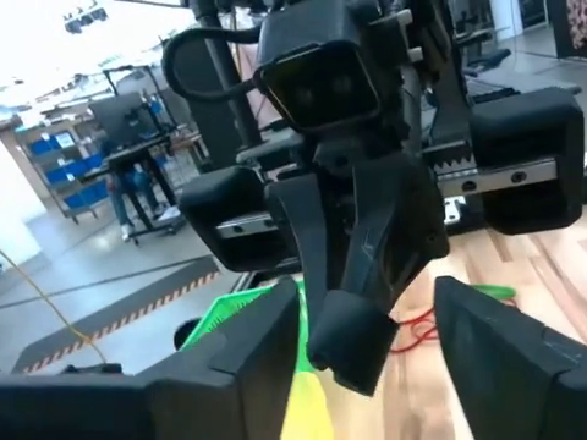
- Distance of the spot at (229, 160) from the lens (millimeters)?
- Approximately 3554 millimeters.
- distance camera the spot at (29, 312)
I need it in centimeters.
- Looks like 373 centimeters.
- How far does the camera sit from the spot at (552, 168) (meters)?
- It's roughly 0.15 meters from the lens.
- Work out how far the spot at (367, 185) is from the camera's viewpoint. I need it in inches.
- Roughly 6 inches.
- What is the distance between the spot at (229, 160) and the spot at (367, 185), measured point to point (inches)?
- My estimate is 137 inches.
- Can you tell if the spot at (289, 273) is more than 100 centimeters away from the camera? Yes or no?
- No
